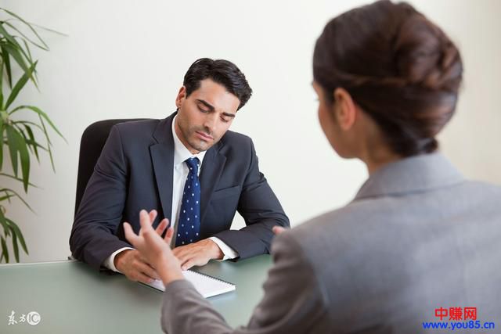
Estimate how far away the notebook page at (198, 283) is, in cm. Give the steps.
Edge pixels: (153, 280), (231, 291)
Physical span ≈ 22.0 cm
Span in the image = √((231 - 153)² + (291 - 280)²) = 79 px
Focal length ≈ 580 px
Depth = focal length × physical span / span in the image = 580 × 22.0 / 79 = 161.5 cm
